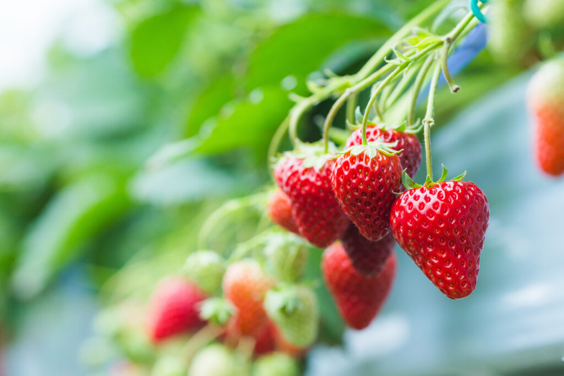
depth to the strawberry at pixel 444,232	28.7 cm.
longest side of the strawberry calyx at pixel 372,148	2.4 cm.
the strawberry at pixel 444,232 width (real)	3.2 cm.
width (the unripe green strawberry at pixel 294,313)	2.4 cm.
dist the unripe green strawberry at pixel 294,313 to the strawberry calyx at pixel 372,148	13.9 cm.
